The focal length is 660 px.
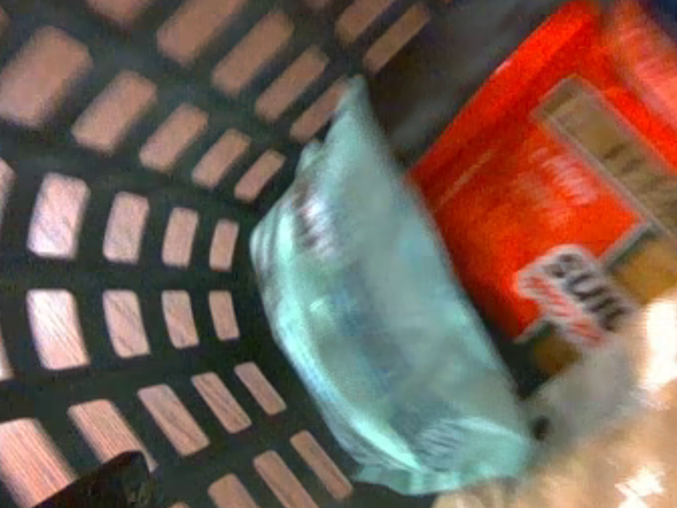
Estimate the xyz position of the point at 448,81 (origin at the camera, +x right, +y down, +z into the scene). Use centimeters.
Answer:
(3.9, -6.1, 22.8)

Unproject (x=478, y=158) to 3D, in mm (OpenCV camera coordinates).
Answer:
(46, -31, 210)

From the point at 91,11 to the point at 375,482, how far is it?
16.8 centimetres

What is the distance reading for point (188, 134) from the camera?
19.8 centimetres

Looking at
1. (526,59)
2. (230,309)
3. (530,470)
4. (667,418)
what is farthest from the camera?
(230,309)

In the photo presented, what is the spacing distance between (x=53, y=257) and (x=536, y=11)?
166 millimetres

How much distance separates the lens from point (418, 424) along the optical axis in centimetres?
18.6

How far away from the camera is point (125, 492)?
9.2 centimetres

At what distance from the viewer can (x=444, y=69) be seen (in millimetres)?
229

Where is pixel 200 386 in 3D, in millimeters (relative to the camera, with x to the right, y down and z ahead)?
(-40, 40, 207)

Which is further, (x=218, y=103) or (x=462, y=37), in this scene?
(x=462, y=37)

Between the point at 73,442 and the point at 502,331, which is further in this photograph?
the point at 502,331

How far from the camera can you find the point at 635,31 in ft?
0.58

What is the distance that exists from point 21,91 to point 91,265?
0.05m

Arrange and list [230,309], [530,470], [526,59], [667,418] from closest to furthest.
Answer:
[667,418] < [530,470] < [526,59] < [230,309]

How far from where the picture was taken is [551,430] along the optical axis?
0.600ft

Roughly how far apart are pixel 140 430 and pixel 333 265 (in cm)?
6.7

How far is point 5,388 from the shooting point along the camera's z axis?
0.16m

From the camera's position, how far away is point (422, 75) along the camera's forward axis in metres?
0.23

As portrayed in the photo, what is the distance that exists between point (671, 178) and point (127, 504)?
0.17 metres

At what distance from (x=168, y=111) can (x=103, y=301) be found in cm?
5.4

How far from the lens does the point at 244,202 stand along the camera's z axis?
240mm

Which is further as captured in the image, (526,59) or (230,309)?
(230,309)
